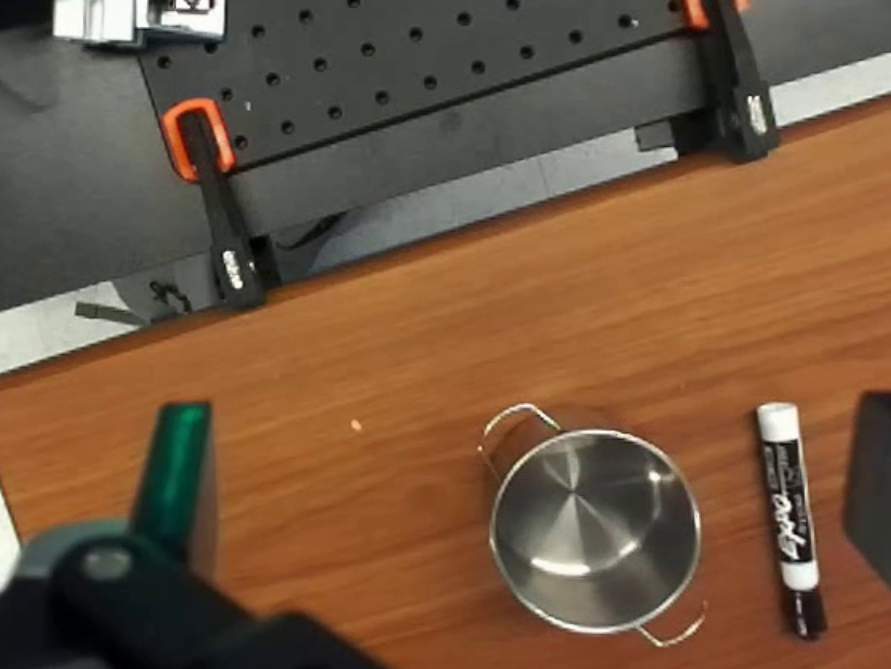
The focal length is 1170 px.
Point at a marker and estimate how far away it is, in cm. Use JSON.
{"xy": [792, 519], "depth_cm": 60.6}
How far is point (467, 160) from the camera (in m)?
0.643
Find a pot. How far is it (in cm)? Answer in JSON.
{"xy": [595, 533], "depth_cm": 61.7}
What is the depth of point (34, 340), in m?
1.518
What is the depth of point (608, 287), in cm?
61.0
